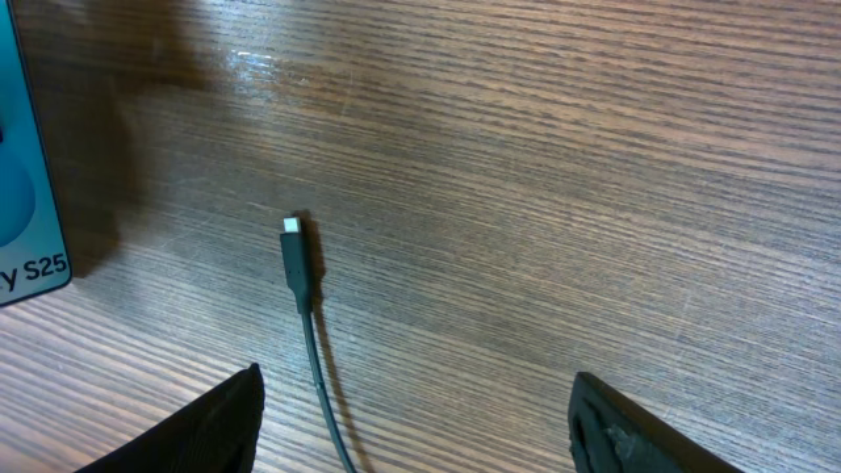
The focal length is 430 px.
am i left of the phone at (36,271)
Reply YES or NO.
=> NO.
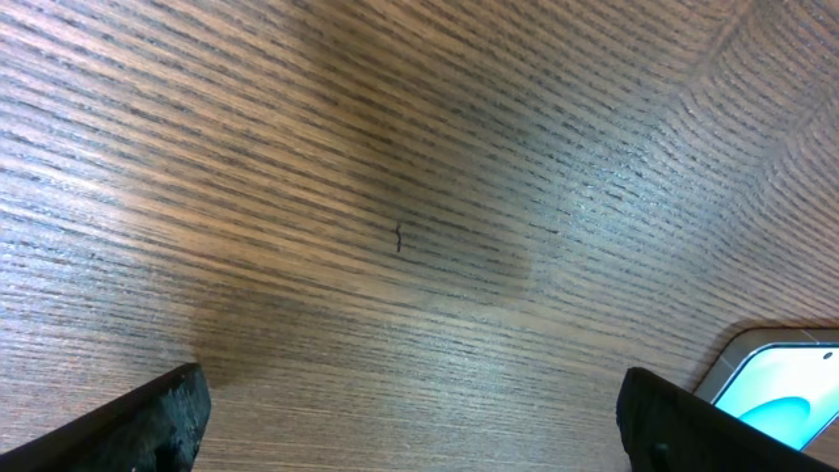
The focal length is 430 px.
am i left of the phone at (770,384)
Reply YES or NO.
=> YES.
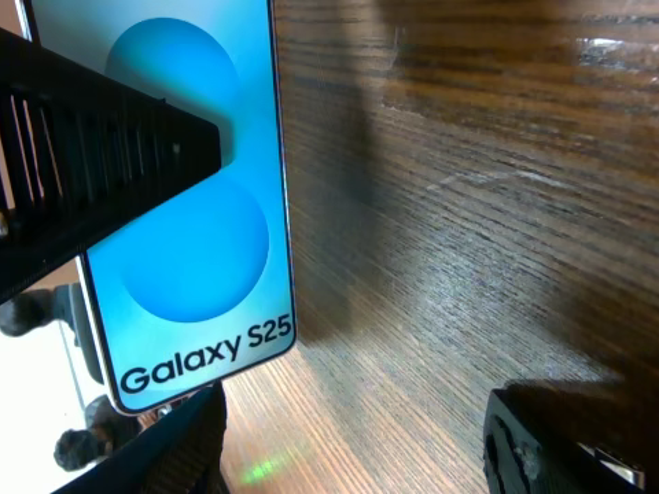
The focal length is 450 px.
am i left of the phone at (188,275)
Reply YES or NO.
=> NO.
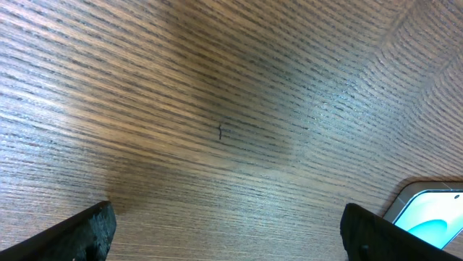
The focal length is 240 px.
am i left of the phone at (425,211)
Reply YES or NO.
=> YES.
